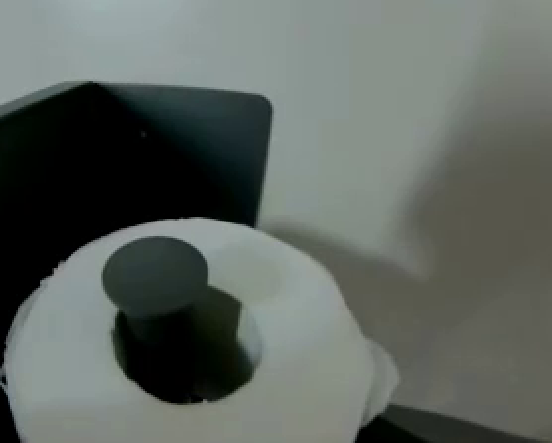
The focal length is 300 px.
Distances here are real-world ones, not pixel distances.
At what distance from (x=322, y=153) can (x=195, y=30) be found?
65 mm

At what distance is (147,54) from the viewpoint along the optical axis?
4.05 inches

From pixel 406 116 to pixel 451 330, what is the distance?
0.12m

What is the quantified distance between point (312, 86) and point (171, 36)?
0.179 ft

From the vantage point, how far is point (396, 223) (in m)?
0.13

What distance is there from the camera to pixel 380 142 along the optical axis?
0.11 metres

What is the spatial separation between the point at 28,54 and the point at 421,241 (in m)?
0.20

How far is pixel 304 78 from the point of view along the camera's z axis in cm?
10.2

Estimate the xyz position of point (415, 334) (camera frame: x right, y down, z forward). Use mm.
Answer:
(81, 61, 162)

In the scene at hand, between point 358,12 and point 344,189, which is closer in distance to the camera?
point 358,12

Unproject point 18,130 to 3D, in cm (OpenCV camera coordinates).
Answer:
(-8.6, -3.4, 7.7)

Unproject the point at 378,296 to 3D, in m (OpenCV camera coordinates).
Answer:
(0.053, 0.037, 0.153)

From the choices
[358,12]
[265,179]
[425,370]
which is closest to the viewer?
[358,12]

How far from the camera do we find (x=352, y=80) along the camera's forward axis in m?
0.10

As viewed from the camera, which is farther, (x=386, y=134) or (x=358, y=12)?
(x=386, y=134)

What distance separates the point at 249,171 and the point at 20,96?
13.2 centimetres

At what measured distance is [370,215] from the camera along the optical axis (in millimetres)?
128

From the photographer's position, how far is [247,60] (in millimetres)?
101

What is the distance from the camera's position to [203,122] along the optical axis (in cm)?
11.8

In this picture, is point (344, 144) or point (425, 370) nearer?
point (344, 144)

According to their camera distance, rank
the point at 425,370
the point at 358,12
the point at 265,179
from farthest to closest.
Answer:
the point at 425,370 → the point at 265,179 → the point at 358,12

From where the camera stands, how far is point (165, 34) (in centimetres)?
9.8

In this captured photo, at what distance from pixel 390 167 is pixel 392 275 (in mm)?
54
